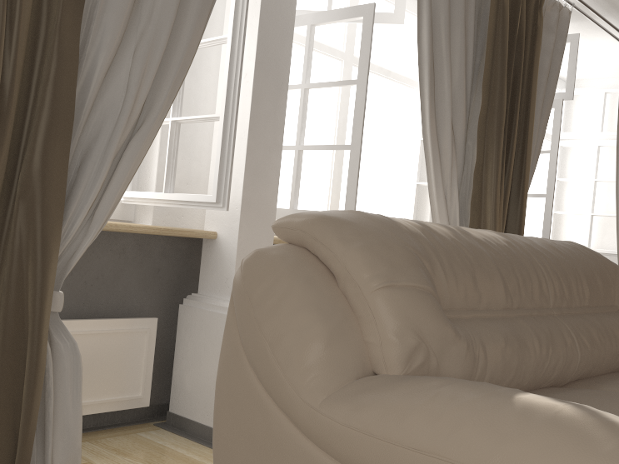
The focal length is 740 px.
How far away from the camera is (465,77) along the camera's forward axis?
3.29m

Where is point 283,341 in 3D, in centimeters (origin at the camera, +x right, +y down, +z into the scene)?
(-6, 24, 163)

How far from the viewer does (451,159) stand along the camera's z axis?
3261 mm

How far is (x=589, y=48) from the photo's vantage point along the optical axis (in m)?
5.22

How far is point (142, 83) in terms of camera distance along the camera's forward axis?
2007 millimetres

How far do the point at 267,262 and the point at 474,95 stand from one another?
2025mm

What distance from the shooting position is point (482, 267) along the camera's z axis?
202 centimetres

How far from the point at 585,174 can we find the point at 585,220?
14.7 inches

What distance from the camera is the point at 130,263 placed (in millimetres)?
2902

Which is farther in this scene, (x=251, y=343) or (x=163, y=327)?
(x=163, y=327)

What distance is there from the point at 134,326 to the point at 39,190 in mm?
1162

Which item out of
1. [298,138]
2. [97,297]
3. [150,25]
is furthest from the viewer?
[298,138]

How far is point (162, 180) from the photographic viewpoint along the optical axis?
2.99 metres

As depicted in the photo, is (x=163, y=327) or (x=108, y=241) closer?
(x=108, y=241)

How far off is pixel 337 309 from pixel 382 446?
1.15ft

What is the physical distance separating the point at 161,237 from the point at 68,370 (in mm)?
1169

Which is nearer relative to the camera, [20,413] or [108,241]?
[20,413]

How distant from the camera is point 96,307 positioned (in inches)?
110

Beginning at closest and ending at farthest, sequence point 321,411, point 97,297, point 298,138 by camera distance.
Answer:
1. point 321,411
2. point 97,297
3. point 298,138

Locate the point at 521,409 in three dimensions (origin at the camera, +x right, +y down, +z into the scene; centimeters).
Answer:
(38, 32, 133)

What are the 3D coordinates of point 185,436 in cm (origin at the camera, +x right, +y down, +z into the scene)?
(-48, 79, 283)

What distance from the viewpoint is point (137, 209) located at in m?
3.04

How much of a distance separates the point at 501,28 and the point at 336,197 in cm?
122
